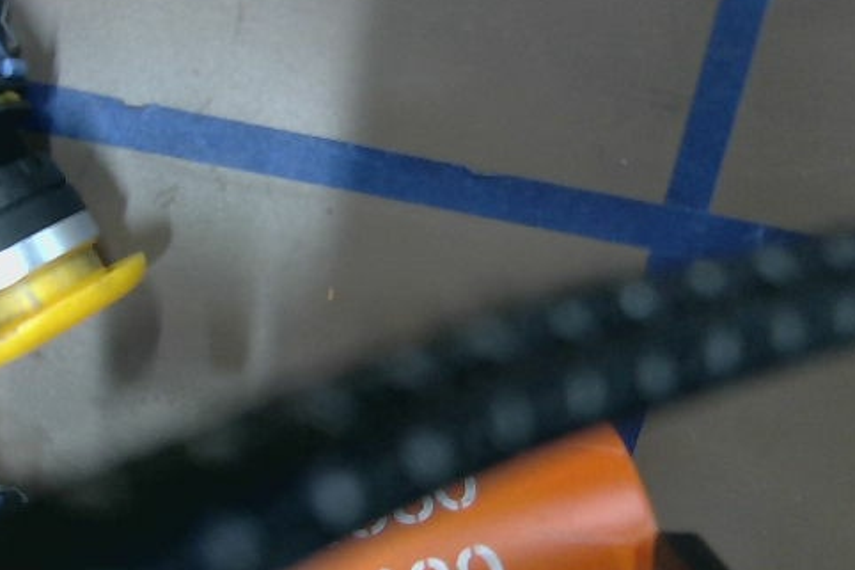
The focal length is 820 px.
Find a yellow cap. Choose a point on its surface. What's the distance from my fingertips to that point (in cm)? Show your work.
Where the fingertips would meet: at (395, 556), depth: about 16.0 cm
Yellow cap: at (71, 288), depth: about 14.8 cm
Forward = object depth - fingertip depth = 14.8 - 16.0 = -1.2 cm
Right of the fingertips: about -5.9 cm
Down from the fingertips: about -5.2 cm
Total distance = sqrt(forward^2 + right^2 + down^2) = sqrt((-1.2)^2 + (-5.9)^2 + (-5.2)^2) = 8.0 cm
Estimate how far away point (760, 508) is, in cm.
19.6
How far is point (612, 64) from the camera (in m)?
0.169
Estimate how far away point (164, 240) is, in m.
0.176
